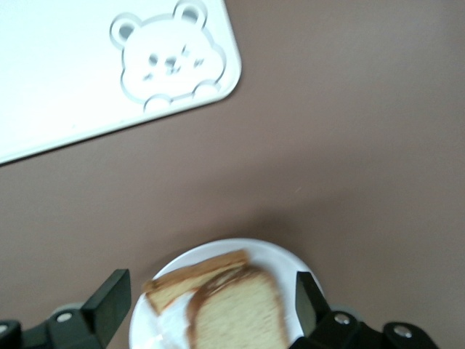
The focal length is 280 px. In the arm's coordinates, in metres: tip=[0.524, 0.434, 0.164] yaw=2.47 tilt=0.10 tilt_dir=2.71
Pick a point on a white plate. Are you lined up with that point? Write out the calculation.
White plate: at (277, 259)
Where the gripper would land: (209, 212)
Offset right in the picture ≈ 0.076 m
Offset up in the picture ≈ -0.052 m
Picture right, in the arm's axes = (cos(yaw), sin(yaw)) = (cos(2.47), sin(2.47)) = (-0.783, 0.622)
Picture up, in the arm's axes = (-sin(yaw), cos(yaw)) = (-0.622, -0.783)
Move = offset right · picture right + offset up · picture up = 0.076 · (-0.783, 0.622) + (-0.052) · (-0.622, -0.783) = (-0.027, 0.088) m
Target = tip + move = (0.524, 0.434) + (-0.027, 0.088) = (0.497, 0.522) m
Distance to move = √((-0.027)² + 0.088²) = 0.092 m
Lined up (within 0.02 m)? 0.092 ≥ 0.02, so no
